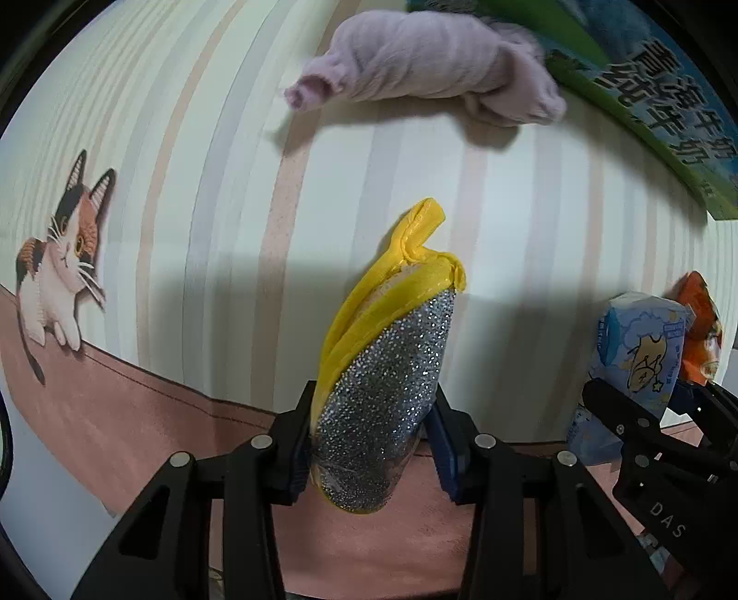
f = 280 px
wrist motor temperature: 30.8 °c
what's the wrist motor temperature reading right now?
the wrist motor is at 30.8 °c.
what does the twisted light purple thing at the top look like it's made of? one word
fabric
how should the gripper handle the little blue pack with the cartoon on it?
grip it gently by its sides so it doesn't get crushed.
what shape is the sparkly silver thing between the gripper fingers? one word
oval
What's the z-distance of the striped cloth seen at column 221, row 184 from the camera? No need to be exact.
~0.17 meters
